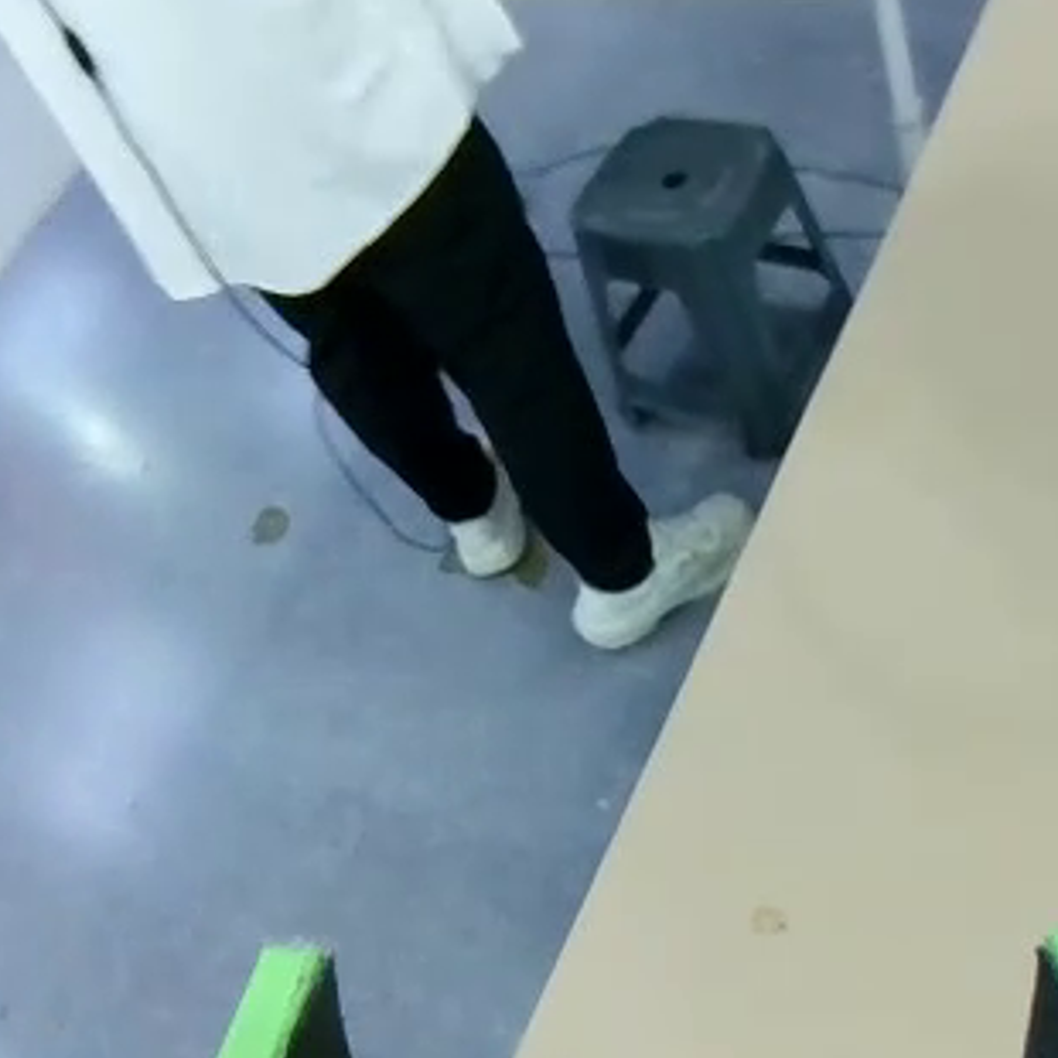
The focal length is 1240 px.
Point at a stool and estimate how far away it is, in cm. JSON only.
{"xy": [680, 213], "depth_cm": 163.8}
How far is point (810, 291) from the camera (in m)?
2.061
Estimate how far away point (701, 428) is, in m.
2.007
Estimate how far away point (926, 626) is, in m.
0.703
